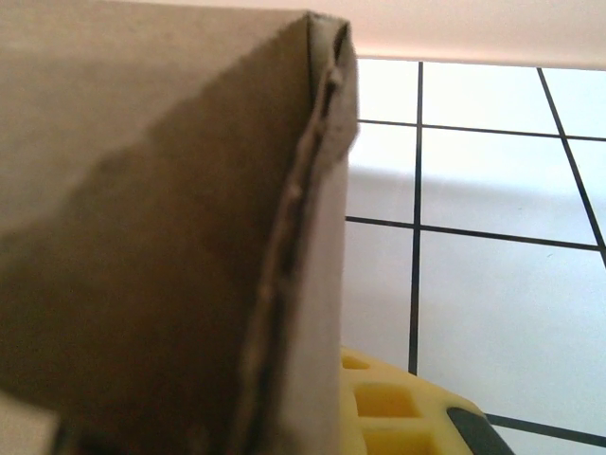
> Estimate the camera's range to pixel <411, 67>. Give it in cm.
About 33.4 cm.
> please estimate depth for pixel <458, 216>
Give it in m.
About 0.224 m.
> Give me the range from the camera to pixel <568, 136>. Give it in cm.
About 26.4 cm.
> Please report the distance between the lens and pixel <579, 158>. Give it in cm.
About 24.9 cm.
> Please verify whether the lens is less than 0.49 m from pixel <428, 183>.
Yes.
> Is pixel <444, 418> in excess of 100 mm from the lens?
No.
